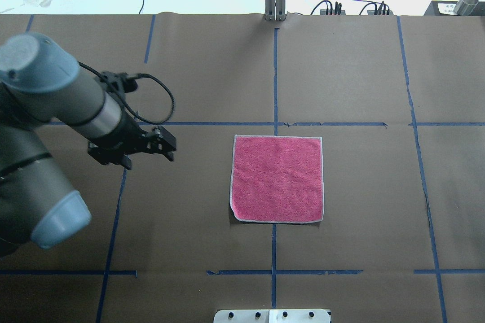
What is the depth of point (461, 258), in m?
0.77
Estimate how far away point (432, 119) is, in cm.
90.5
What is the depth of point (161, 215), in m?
0.80
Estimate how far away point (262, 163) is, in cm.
85.1
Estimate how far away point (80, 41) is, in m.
0.99
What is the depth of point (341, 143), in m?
0.88
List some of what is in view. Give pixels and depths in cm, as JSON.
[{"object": "metal cylinder weight", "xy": [463, 7], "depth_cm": 107.8}, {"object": "aluminium frame post", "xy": [275, 9], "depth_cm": 98.9}]
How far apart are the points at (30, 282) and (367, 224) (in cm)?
82.1
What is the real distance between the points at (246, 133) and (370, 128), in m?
0.35
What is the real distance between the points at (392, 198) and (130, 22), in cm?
98.1
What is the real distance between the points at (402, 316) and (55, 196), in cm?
72.5
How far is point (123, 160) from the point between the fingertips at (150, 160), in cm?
5.0
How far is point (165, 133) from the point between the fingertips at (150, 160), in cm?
10.7
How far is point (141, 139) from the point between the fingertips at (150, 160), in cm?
10.9
